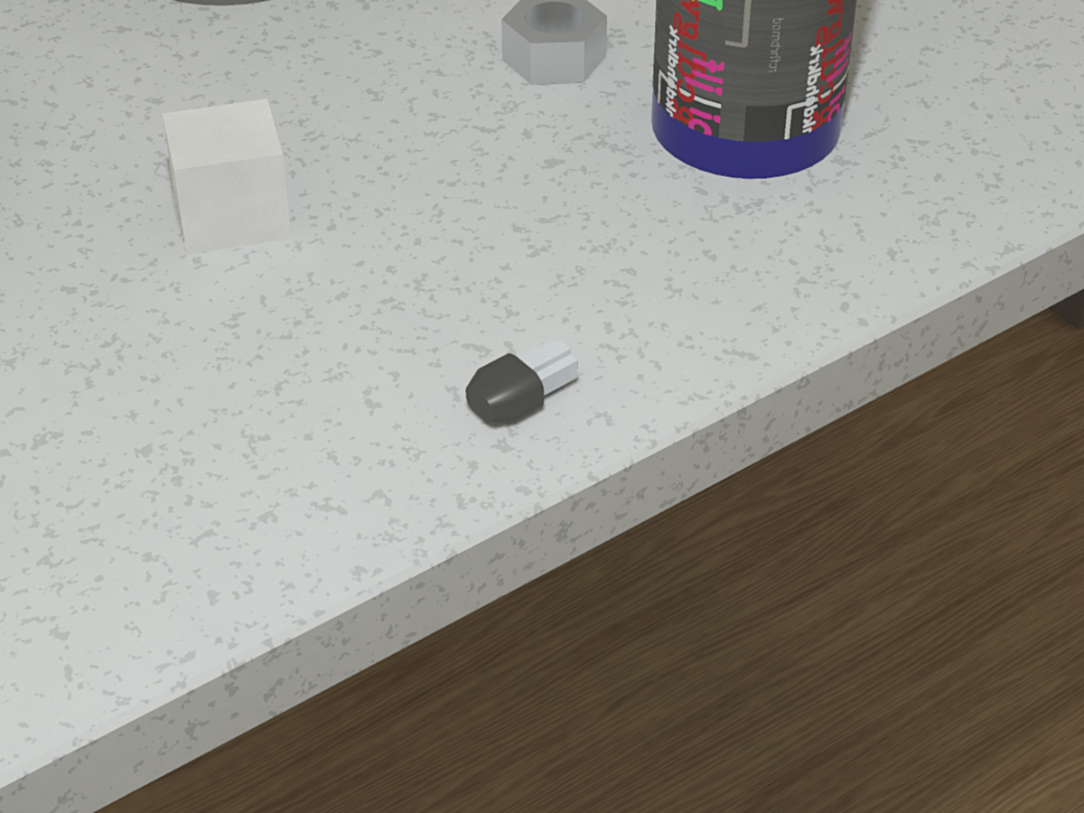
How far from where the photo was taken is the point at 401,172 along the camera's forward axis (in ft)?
2.23

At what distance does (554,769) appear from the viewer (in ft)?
5.19

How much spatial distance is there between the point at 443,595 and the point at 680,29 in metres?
0.21

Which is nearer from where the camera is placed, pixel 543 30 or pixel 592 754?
pixel 543 30

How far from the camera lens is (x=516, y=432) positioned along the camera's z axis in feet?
1.93

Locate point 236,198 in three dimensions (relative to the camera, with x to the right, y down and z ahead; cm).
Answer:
(-9.5, -6.5, 63.9)

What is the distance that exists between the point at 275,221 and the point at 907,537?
1.20 meters

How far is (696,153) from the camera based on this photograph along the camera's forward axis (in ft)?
2.22

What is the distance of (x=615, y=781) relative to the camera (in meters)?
1.57

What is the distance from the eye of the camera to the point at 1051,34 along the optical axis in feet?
2.43

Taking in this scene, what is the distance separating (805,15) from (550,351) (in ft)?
0.46

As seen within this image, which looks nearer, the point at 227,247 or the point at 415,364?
the point at 415,364

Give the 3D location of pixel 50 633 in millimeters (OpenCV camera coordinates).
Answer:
(-127, 59, 532)

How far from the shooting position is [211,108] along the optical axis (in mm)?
650

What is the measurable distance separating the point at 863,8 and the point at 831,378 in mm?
196

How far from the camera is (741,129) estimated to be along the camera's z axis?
2.180ft

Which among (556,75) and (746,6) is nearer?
(746,6)
